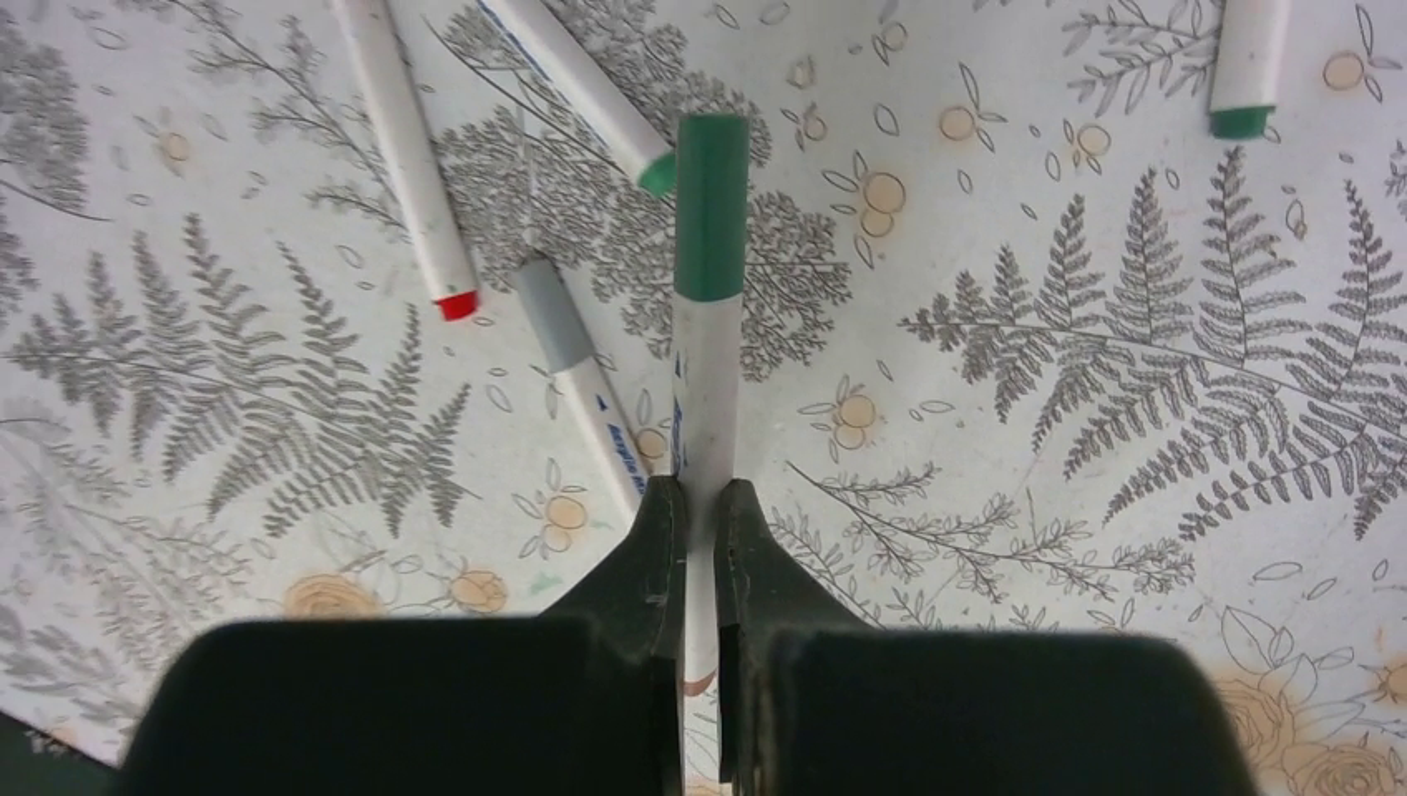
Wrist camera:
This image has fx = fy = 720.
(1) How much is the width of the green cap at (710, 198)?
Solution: Approx. 0.5 inches
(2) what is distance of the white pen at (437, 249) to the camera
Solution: Approx. 7.7 inches
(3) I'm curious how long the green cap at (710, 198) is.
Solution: Approx. 1.2 inches
